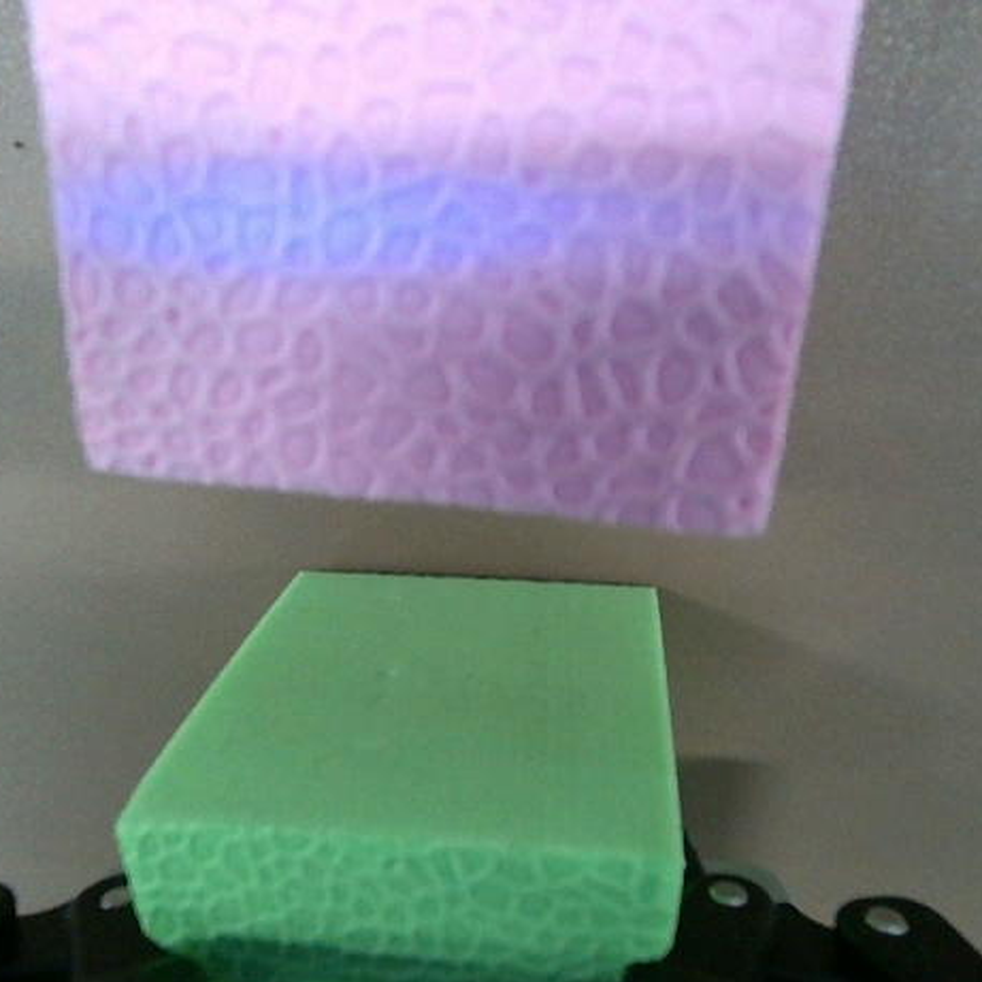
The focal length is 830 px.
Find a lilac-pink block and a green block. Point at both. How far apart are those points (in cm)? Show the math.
Lilac-pink block: pixel (478, 254), depth ≈ 8.9 cm
Green block: pixel (420, 772), depth ≈ 9.2 cm
Gap across the image ≈ 5.7 cm
Depth gap = 9.2 − 8.9 = 0.3 cm
Straight-line distance = √(gap across the image² + depth gap²) = √(5.7² + 0.3²) = 5.7 cm
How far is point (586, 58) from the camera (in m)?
0.082
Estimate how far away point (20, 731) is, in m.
0.159
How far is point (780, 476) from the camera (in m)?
0.125
